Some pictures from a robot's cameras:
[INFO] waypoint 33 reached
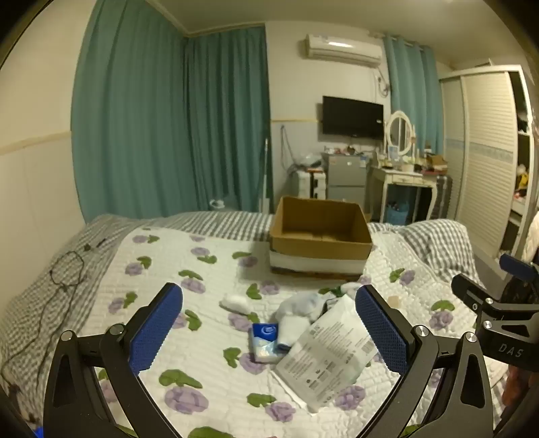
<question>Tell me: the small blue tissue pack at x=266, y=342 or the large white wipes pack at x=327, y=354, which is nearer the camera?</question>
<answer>large white wipes pack</answer>
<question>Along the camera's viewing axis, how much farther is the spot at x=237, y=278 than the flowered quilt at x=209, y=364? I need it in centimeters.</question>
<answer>22.3</answer>
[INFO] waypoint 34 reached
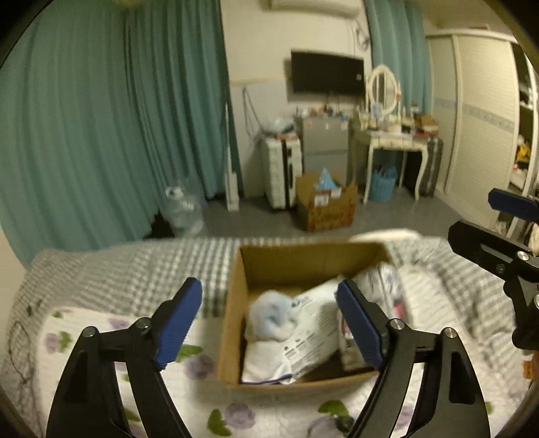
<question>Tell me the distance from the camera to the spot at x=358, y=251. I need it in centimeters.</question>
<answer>28.4</answer>
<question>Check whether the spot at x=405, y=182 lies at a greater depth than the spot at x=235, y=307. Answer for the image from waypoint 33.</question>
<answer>Yes.</answer>
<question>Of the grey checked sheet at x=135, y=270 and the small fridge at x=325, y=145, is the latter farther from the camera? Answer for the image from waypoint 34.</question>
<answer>Yes.</answer>
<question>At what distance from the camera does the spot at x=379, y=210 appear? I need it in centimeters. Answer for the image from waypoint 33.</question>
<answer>203.2</answer>
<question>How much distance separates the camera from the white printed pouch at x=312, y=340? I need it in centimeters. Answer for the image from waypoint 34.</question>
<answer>24.0</answer>
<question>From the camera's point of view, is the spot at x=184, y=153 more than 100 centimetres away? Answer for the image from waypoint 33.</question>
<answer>Yes.</answer>
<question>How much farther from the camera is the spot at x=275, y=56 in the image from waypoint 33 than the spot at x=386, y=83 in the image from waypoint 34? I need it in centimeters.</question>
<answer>26.2</answer>
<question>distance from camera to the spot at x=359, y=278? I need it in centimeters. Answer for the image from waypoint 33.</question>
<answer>43.9</answer>
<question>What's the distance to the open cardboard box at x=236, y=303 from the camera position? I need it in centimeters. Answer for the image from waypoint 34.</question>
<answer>24.2</answer>
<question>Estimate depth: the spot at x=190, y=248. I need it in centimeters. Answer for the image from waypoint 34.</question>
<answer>42.7</answer>
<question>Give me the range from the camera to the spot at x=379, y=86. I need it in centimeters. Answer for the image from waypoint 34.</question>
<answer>144.7</answer>
